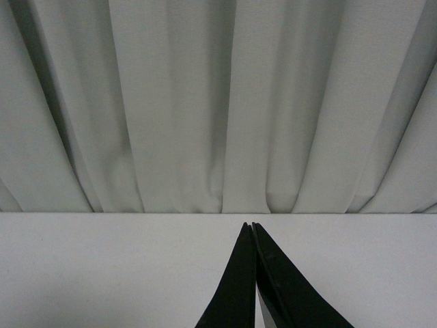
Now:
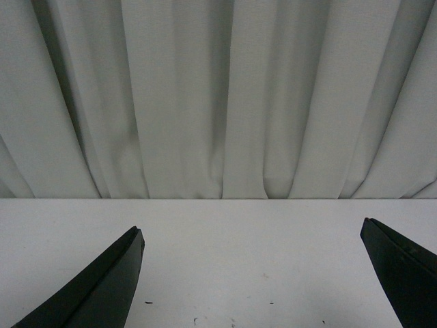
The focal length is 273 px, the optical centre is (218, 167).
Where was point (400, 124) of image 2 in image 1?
[416, 137]
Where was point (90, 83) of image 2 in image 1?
[77, 92]
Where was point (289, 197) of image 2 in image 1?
[292, 211]
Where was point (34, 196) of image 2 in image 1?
[21, 209]
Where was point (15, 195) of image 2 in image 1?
[1, 209]
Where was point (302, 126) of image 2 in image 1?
[309, 138]
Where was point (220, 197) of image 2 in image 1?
[220, 211]
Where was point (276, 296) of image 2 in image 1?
out of view
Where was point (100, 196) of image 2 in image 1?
[92, 210]
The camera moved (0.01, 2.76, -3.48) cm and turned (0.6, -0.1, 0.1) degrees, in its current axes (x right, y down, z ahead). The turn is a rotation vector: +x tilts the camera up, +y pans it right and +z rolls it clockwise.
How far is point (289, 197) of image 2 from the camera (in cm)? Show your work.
Same point in image 1: (292, 211)
Lens distortion: small
Without the rotation = (292, 211) rotated by (-0.6, 0.1, -0.1) degrees = (293, 214)
Disparity in y = 214 − 197 = 17 px
Pixels from centre = 214 − 167 = 47 px
Depth = (focal length × move down − pixels from centre × move ahead) ÷ disparity = (273 × 2.76 − 47 × (-3.48)) ÷ 17 = (753.48 − (-163.56)) ÷ 17 = 917.04 ÷ 17 = 53.9 cm
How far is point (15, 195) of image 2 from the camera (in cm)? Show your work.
Same point in image 1: (1, 209)
Lens distortion: small
Without the rotation = (1, 209) rotated by (-0.6, 0.1, -0.1) degrees = (1, 212)
Disparity in y = 212 − 195 = 17 px
Pixels from centre = 212 − 167 = 45 px
Depth = (focal length × move down − pixels from centre × move ahead) ÷ disparity = (273 × 2.76 − 45 × (-3.48)) ÷ 17 = (753.48 − (-156.6)) ÷ 17 = 910.08 ÷ 17 = 53.5 cm
